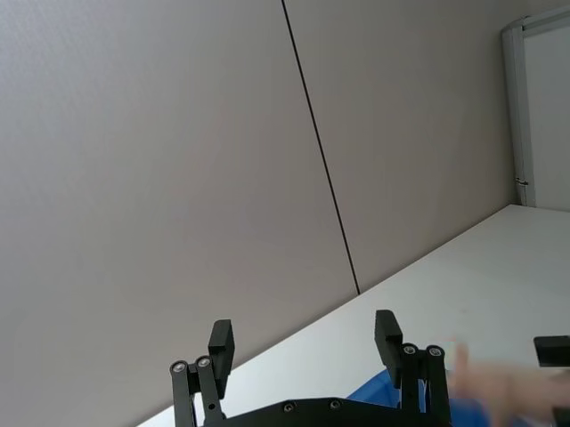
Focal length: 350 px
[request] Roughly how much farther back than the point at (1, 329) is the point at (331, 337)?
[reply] Relative to the point at (1, 329), the point at (331, 337) is further back by 139 mm.
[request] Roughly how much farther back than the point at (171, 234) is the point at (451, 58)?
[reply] Relative to the point at (171, 234), the point at (451, 58) is further back by 159 mm.
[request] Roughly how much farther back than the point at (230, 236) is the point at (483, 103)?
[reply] Relative to the point at (230, 236), the point at (483, 103) is further back by 175 mm.
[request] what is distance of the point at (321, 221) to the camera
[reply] Along the camera's viewing axis, the point at (321, 221) is 544 mm out.
